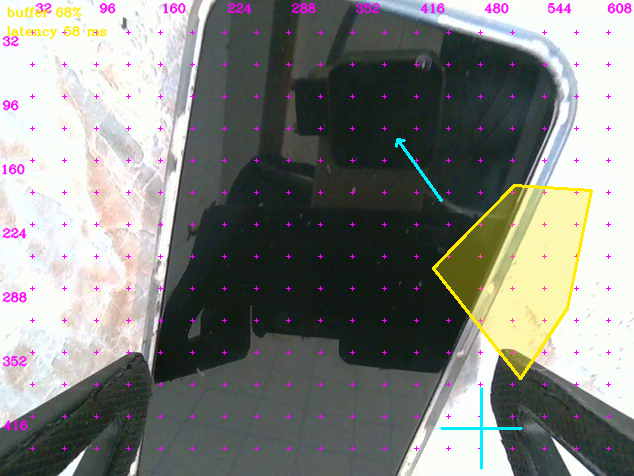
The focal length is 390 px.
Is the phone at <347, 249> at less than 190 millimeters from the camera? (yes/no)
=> Yes.
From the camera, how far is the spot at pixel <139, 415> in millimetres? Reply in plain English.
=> Roughly 92 millimeters from the viewpoint.
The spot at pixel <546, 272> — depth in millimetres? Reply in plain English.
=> Estimated at 93 millimeters.
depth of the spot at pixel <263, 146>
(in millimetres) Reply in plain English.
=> Its depth is about 90 millimeters.
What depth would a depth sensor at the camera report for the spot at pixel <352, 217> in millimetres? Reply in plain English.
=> About 93 millimeters.
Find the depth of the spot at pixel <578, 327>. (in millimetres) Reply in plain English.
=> 96 millimeters from the camera.
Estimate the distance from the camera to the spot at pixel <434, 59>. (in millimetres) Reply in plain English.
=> Maybe 82 millimeters.
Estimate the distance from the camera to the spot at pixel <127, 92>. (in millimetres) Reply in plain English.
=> That's 90 millimeters.
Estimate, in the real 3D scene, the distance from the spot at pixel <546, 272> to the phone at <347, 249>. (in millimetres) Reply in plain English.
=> I get 48 millimeters.
